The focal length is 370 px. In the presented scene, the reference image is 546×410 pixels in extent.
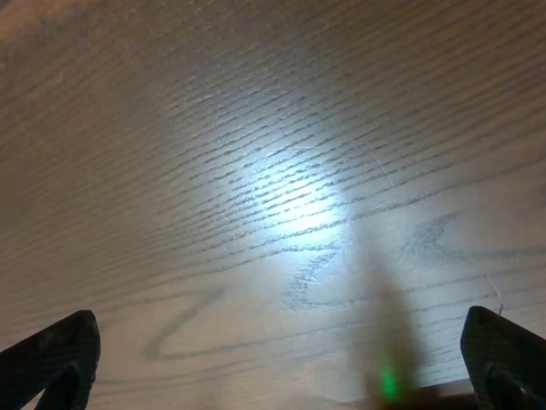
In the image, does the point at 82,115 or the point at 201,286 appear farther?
the point at 201,286

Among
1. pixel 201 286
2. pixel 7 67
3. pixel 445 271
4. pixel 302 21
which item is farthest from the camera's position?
pixel 201 286

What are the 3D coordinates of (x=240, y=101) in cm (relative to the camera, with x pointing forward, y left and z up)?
(19.0, 1.7, 5.3)

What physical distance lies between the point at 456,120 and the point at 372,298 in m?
0.13

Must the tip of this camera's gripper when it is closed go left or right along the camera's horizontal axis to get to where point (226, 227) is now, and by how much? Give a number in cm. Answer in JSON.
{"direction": "left", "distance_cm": 3.0}

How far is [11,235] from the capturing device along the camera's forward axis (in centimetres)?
25.3

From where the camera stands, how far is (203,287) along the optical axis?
26.3 centimetres

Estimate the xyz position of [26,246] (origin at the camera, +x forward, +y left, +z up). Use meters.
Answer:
(0.257, 0.171, -0.029)

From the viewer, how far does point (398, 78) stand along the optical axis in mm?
177

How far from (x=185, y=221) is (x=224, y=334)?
0.353 feet

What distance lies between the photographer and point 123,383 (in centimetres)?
33.8

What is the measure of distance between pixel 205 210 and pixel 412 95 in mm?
133

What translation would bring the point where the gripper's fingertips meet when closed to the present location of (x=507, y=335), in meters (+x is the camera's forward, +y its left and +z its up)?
(-0.017, -0.049, 0.007)

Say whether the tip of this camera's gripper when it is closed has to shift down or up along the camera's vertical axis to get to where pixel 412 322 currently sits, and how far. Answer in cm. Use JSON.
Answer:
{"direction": "down", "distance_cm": 5.1}

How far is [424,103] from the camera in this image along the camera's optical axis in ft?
0.60

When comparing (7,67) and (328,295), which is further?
(328,295)

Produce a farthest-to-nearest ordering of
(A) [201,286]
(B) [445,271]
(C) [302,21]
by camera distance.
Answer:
(A) [201,286] > (B) [445,271] > (C) [302,21]

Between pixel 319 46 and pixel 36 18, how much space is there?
13.7 centimetres

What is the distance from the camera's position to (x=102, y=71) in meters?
0.19

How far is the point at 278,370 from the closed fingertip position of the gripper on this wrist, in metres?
0.24

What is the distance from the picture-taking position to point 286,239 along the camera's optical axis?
0.770 ft

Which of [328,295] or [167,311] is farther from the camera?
[167,311]

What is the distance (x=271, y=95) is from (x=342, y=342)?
19.5 centimetres

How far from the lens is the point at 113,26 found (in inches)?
6.95

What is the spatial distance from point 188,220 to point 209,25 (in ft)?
0.37

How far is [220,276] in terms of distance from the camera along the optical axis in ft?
0.84

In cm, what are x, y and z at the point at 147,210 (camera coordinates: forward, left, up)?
(23.2, 7.9, -0.3)
